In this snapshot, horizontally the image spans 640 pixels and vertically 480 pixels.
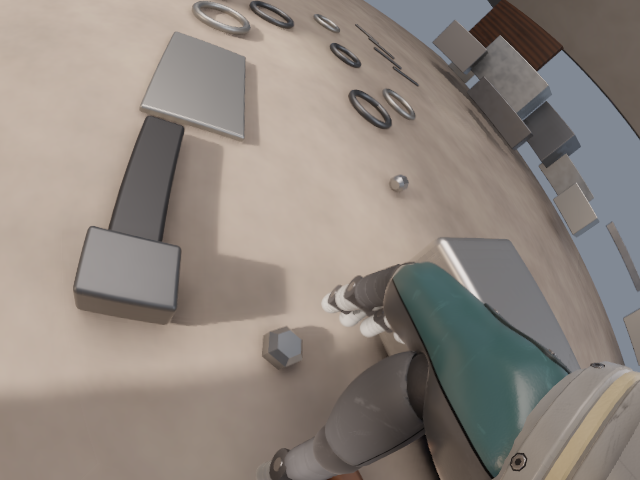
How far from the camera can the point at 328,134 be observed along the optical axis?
19.89 inches

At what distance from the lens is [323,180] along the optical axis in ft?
1.406

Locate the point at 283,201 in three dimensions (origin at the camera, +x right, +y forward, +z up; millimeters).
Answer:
(-40, 362, 43)

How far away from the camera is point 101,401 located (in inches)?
6.38

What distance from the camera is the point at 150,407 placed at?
0.591ft

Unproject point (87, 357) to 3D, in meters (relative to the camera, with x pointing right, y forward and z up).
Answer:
(-0.154, 0.171, -0.078)

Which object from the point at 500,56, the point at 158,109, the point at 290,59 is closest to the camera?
the point at 158,109

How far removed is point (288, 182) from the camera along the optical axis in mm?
385

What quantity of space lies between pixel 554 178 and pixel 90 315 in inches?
93.43

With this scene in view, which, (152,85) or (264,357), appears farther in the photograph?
(152,85)

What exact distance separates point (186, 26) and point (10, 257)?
47.6 cm

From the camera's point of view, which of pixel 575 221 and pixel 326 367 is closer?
pixel 326 367

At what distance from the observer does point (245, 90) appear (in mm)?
439

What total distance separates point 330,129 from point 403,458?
0.473m

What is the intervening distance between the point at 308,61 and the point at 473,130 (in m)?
1.083

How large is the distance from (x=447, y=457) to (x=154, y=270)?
194 millimetres

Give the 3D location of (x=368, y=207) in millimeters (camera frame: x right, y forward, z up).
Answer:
(68, 458, 46)

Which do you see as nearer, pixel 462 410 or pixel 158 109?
pixel 462 410

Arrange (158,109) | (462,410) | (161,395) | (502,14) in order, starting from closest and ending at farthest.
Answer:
(462,410), (161,395), (158,109), (502,14)

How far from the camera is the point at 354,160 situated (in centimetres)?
50.8

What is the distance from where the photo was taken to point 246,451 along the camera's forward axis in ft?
0.657

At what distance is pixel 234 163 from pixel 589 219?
1.844 m

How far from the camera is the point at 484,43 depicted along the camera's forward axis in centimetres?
214.3
